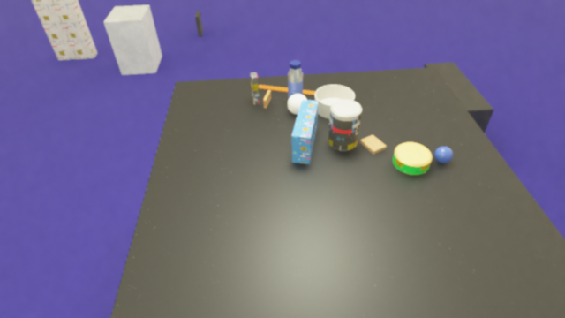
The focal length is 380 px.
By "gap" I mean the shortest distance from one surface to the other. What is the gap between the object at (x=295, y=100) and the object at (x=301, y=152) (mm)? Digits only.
34
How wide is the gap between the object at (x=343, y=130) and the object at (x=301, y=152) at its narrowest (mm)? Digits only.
36
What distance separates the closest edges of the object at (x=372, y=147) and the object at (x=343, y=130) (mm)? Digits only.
8
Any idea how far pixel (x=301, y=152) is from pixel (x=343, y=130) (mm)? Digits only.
116
